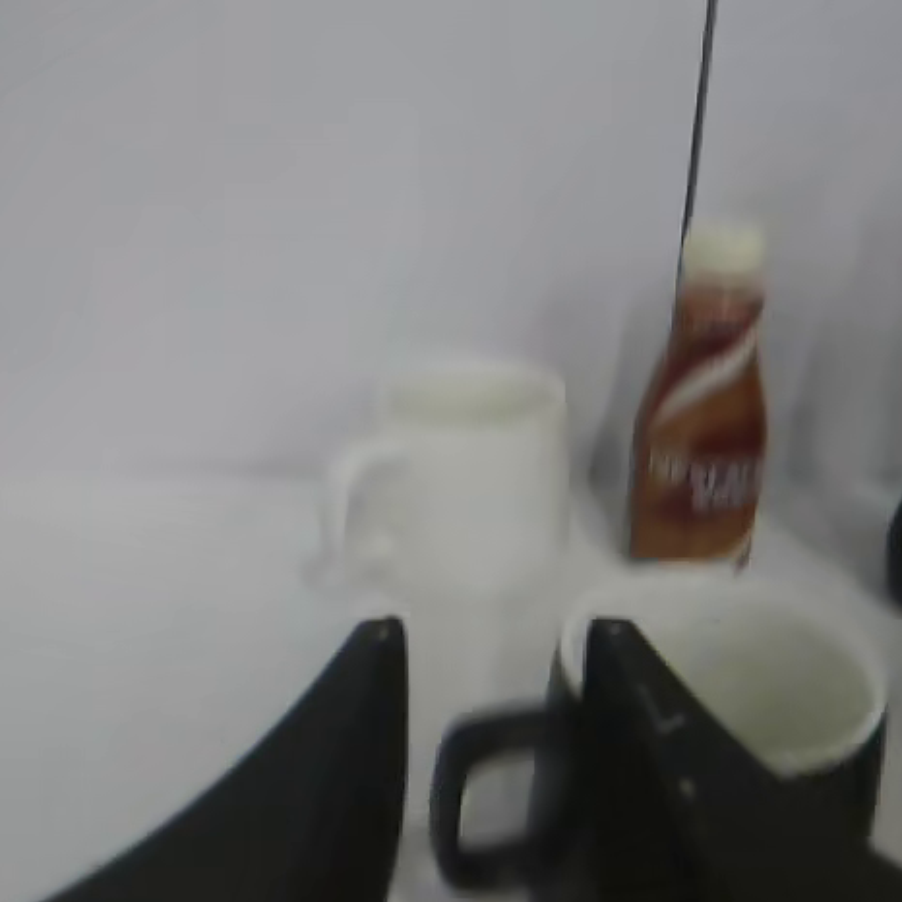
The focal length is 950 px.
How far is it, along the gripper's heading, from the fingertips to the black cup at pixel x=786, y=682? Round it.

12 centimetres

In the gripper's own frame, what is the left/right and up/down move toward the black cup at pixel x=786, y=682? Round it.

8 centimetres to the right / 8 centimetres down

